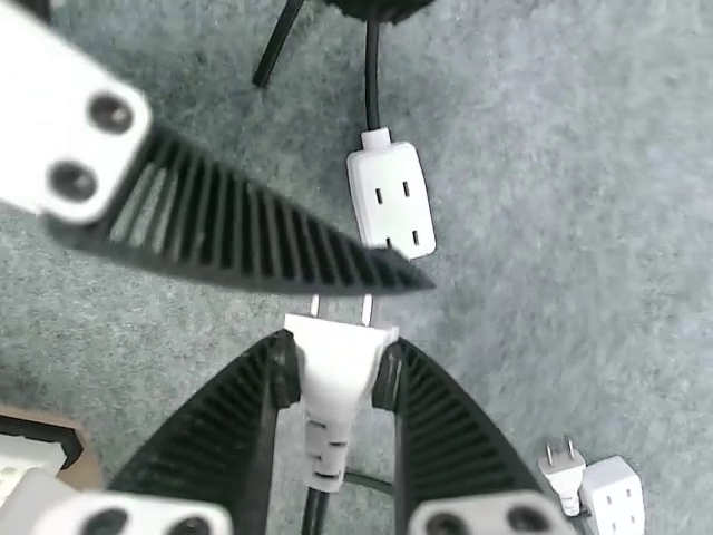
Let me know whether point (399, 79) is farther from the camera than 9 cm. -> Yep.
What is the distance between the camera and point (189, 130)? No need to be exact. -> 21 cm.
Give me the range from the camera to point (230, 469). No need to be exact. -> 8 cm.
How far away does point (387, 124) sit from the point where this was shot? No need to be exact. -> 22 cm.
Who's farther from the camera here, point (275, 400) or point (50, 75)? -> Point (275, 400).
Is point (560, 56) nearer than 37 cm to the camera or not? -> Yep.
